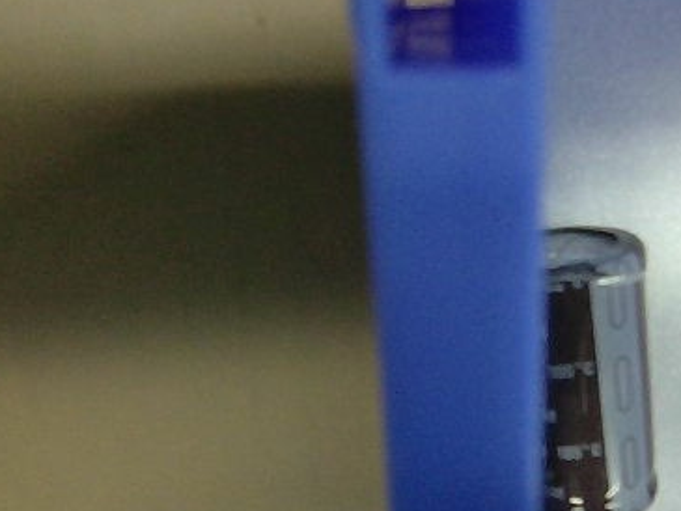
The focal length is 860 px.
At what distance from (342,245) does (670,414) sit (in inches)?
3.74

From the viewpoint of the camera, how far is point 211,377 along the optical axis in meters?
0.206

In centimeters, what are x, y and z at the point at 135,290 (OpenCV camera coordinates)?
(-4.7, 0.8, 20.2)

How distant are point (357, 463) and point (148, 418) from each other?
0.169 ft

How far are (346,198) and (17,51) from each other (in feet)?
0.278

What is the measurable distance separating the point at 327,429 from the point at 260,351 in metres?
0.025

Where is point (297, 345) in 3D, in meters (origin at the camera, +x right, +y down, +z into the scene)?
(-0.010, 0.021, 0.203)

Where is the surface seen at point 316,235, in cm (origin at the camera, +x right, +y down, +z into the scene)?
(-0.5, -0.4, 19.7)

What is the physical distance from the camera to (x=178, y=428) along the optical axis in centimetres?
21.0

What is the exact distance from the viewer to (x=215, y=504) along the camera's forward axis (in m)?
0.215

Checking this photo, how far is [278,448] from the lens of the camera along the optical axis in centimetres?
21.0

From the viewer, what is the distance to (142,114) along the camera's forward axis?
0.194 meters

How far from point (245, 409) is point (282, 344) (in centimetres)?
1.9

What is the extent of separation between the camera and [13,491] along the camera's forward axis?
217 millimetres

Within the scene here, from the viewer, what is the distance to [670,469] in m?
0.216

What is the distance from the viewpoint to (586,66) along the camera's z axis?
7.67 inches

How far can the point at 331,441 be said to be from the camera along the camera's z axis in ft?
0.684
